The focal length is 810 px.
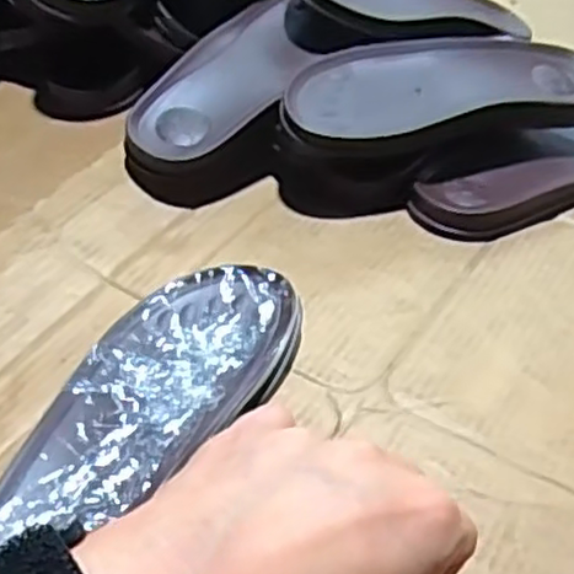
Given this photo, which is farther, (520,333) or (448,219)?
(448,219)

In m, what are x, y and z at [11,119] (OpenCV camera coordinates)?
(-0.211, -0.124, 0.646)

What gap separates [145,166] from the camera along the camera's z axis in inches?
22.99

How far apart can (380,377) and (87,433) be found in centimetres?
17.0

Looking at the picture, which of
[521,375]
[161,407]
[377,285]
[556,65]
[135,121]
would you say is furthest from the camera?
[556,65]

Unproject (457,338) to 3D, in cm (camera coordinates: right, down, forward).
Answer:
(10.4, 3.3, 49.9)

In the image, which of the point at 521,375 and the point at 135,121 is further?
the point at 135,121

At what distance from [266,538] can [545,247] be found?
446mm

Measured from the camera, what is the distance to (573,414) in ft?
1.493

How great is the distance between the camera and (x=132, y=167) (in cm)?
58.7

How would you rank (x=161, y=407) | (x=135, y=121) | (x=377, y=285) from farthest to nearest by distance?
(x=135, y=121)
(x=377, y=285)
(x=161, y=407)

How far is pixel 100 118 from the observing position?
65.6 centimetres

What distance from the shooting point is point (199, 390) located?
17.14 inches

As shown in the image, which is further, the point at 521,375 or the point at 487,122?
the point at 487,122

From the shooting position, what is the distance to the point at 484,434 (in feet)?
1.442

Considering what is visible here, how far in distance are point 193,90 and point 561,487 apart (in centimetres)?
37.5

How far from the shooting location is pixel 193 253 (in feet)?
1.810

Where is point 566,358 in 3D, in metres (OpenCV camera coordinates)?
(0.166, 0.044, 0.490)

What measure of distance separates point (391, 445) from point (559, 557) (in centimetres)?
10.1

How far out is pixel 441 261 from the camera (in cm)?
56.0

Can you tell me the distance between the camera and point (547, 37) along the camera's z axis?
2.753 ft

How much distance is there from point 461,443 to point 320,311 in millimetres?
125

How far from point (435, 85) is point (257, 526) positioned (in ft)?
1.634
